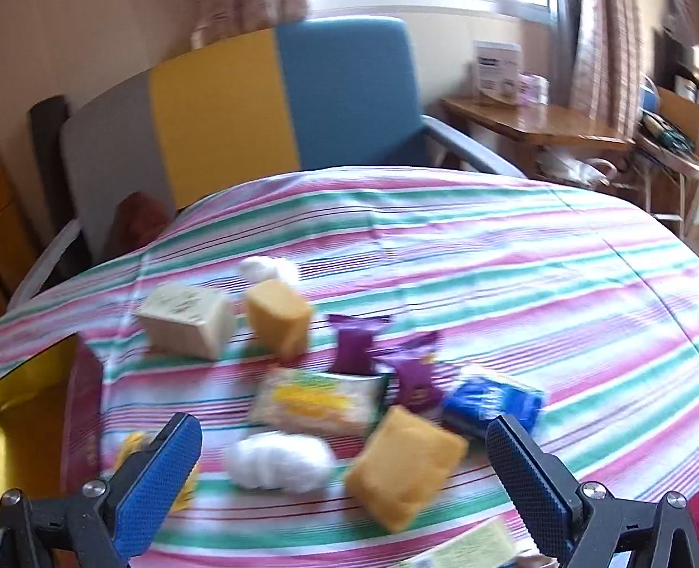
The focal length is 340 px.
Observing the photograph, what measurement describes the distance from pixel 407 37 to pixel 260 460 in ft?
3.537

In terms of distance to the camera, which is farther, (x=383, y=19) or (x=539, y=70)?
(x=539, y=70)

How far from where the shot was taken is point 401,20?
31.82 inches

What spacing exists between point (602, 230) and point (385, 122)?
2.186ft

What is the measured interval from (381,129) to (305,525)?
0.946 metres

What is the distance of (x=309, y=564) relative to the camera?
0.547 feet

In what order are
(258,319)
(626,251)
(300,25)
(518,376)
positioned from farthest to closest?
(300,25) > (626,251) > (258,319) > (518,376)

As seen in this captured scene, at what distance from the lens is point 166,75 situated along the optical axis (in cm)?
75.1

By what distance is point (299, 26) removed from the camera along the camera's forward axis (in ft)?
2.509

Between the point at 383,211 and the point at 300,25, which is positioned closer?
the point at 383,211

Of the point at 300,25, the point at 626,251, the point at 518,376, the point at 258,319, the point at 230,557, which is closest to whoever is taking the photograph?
the point at 230,557

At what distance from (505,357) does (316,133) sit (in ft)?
2.646

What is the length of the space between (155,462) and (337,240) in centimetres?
39.1

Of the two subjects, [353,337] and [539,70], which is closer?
[353,337]

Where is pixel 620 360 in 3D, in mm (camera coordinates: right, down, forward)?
(271, 68, 258)

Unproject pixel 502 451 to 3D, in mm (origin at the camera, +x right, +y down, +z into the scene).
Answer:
(49, 52, 92)

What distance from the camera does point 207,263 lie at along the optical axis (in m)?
0.452

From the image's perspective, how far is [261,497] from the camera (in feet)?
0.681

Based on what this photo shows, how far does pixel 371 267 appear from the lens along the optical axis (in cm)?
40.7

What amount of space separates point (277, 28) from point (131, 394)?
3.162 feet

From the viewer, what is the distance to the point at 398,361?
9.75 inches

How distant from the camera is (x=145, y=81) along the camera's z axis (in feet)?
2.447

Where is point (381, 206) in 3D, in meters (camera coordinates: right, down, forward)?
(0.045, -0.110, 0.478)
